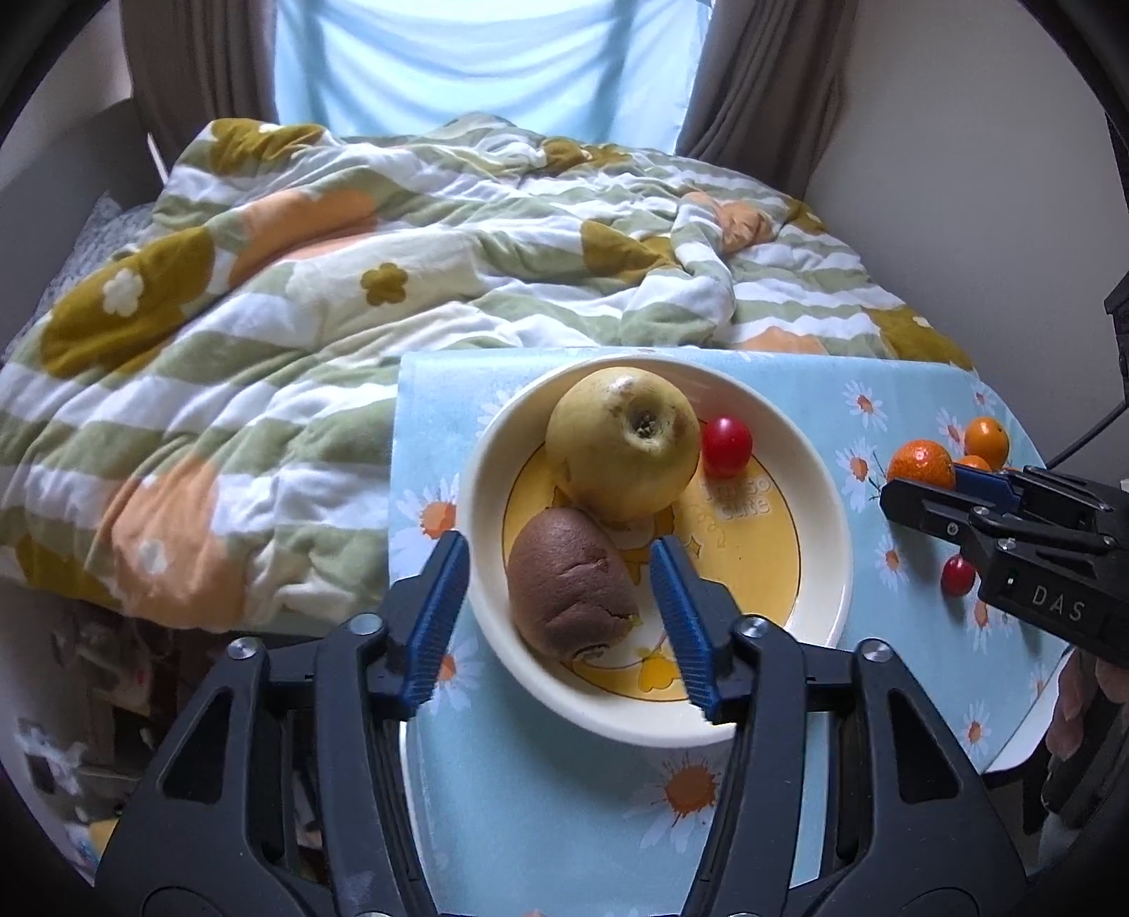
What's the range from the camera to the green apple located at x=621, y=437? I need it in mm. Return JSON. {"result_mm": 173}
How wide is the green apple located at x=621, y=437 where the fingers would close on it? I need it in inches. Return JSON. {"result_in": 2.7}
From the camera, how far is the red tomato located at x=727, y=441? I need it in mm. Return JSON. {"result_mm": 222}
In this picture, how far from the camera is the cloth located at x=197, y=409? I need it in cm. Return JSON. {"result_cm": 40.5}
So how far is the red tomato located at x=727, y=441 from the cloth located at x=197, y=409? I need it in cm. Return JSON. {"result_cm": 57.7}
